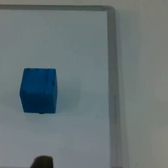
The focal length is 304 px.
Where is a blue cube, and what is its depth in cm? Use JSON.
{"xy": [39, 90], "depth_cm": 43.1}
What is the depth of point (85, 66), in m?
0.530
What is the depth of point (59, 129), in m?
0.449
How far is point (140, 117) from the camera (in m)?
0.463
